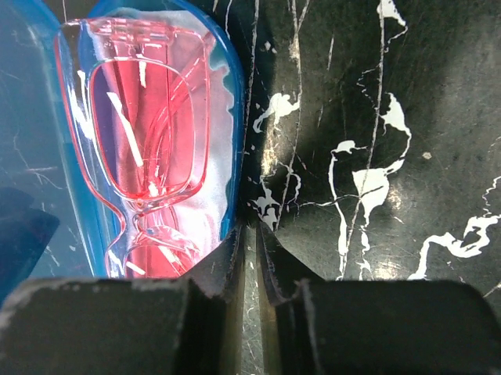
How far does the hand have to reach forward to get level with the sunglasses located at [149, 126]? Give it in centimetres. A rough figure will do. The sunglasses located at [149, 126]: 1 centimetre.
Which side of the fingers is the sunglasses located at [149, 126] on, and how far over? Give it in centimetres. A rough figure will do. Looks like 4 centimetres to the left.
